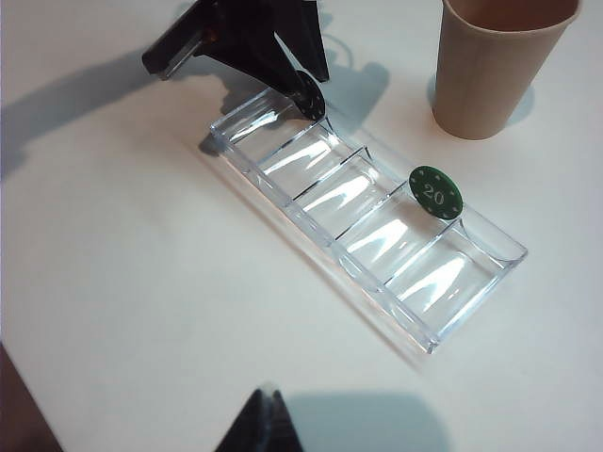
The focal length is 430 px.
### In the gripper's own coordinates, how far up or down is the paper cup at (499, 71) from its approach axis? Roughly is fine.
3 cm up

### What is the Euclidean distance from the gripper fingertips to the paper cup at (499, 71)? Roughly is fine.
24 cm

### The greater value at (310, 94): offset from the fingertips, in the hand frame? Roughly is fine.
1 cm to the right, 0 cm up, 24 cm forward

